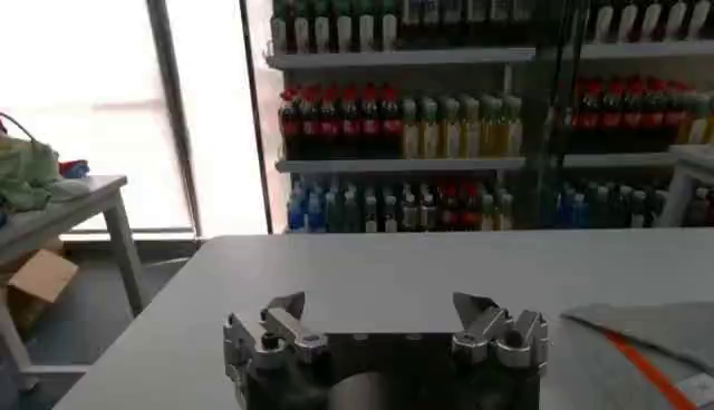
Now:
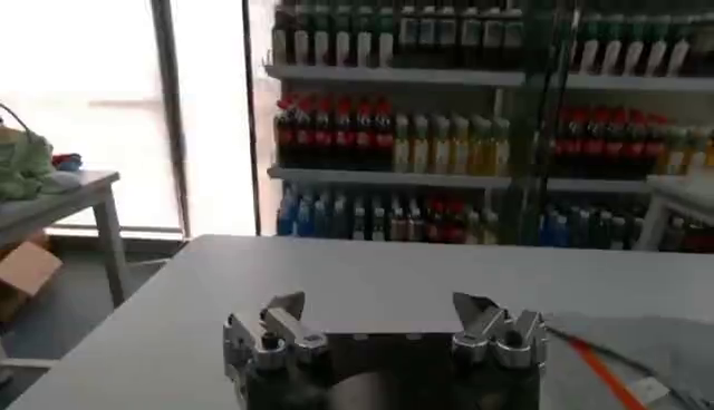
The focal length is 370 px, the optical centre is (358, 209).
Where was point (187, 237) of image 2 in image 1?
[199, 236]
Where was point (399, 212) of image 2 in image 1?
[411, 198]
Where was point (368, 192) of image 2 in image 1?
[378, 180]
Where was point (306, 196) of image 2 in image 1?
[315, 188]
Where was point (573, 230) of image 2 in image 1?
[592, 207]
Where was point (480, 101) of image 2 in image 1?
[489, 80]
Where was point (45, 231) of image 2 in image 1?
[59, 237]
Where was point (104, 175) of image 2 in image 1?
[112, 180]
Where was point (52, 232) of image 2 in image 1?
[66, 238]
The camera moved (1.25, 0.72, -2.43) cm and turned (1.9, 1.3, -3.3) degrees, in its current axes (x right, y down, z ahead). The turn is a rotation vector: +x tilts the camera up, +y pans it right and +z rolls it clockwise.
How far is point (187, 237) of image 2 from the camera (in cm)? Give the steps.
Match in image 1: (199, 236)
Lens distortion: small
With the camera's turn undone = (199, 236) rotated by (-1.9, -1.3, 3.3) degrees = (187, 239)
Disparity in y = 239 - 237 = 2 px, too small to triangulate
Estimated depth ≈ 219.6 cm
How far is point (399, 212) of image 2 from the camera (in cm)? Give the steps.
Match in image 1: (411, 198)
Lens distortion: small
With the camera's turn undone = (411, 198) rotated by (-1.9, -1.3, 3.3) degrees = (403, 213)
Disparity in x = 403 - 399 = 4 px, too small to triangulate
Estimated depth ≈ 140.8 cm
